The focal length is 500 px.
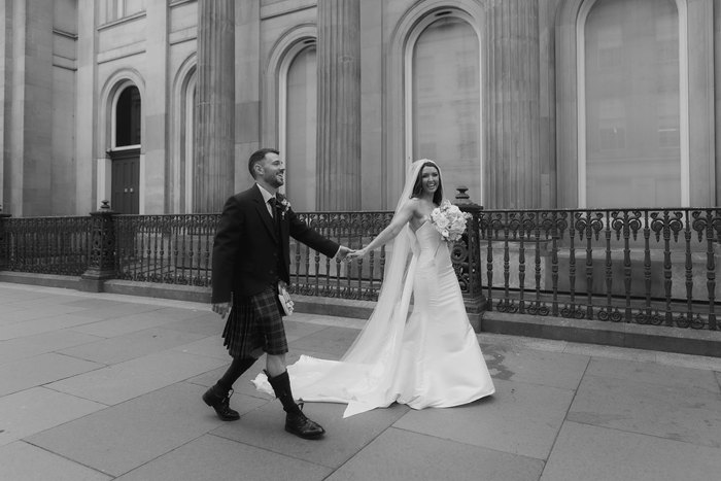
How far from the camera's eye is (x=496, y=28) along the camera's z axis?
921 centimetres

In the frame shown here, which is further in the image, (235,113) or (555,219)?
(235,113)

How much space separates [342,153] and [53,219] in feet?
25.1

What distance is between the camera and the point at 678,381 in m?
4.79

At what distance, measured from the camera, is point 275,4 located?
14.4 meters

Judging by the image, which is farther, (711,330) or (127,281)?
(127,281)

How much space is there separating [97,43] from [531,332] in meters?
19.4

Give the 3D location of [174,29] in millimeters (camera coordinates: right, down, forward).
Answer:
(-6205, -7048, 16672)

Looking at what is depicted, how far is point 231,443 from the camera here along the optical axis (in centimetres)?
346

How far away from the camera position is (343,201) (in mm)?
11055

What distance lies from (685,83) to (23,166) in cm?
2086

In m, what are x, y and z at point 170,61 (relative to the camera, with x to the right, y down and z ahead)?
(-6.37, -6.01, 16.75)

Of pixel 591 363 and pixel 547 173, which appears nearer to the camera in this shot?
pixel 591 363

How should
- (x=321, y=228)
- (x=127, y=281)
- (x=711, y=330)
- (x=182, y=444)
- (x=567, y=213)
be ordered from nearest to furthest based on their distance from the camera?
(x=182, y=444) → (x=711, y=330) → (x=567, y=213) → (x=321, y=228) → (x=127, y=281)

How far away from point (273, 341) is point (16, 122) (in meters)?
20.4

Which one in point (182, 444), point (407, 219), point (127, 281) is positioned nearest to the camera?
point (182, 444)

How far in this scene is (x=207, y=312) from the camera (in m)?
8.55

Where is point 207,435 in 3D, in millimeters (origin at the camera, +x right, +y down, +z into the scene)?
(-1100, 1401, 3594)

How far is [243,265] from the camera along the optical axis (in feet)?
11.8

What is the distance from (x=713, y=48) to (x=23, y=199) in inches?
836

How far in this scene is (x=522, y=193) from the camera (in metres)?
8.98

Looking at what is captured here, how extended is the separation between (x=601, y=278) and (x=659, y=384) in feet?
12.3

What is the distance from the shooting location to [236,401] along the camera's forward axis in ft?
14.2
